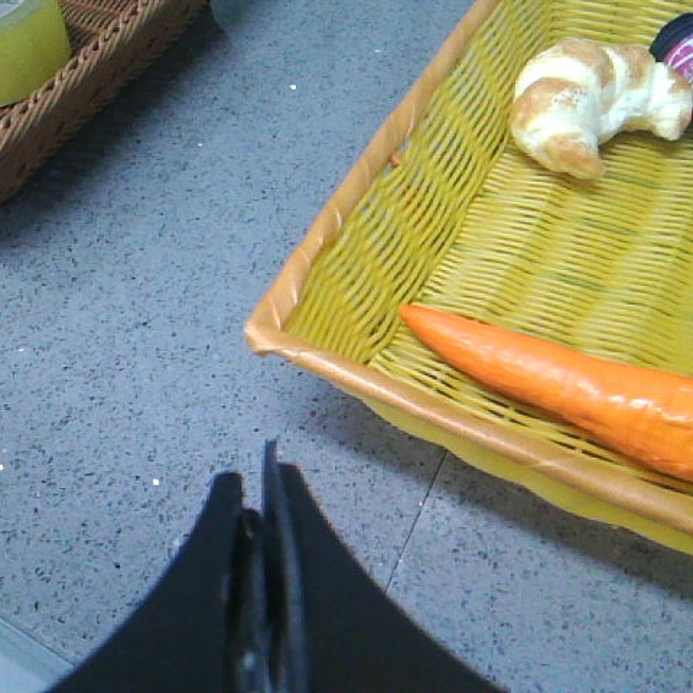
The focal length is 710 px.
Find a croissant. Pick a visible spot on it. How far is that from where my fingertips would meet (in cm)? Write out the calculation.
Where the fingertips would meet: pixel (263, 524), depth: about 11.7 cm
Croissant: pixel (585, 90), depth: about 38.5 cm
Forward = object depth - fingertip depth = 38.5 - 11.7 = 26.8 cm
Right of the fingertips: about 18.0 cm
Down from the fingertips: about -16.1 cm
Straight-line distance = sqrt(forward^2 + right^2 + down^2) = sqrt(26.8^2 + 18.0^2 + (-16.1)^2) = 36.1 cm
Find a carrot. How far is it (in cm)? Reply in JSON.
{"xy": [648, 415], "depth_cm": 27.2}
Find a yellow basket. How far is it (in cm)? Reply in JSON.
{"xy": [443, 220], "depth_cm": 37.7}
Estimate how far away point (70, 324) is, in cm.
37.8
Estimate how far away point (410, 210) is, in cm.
35.9
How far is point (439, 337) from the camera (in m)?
0.315
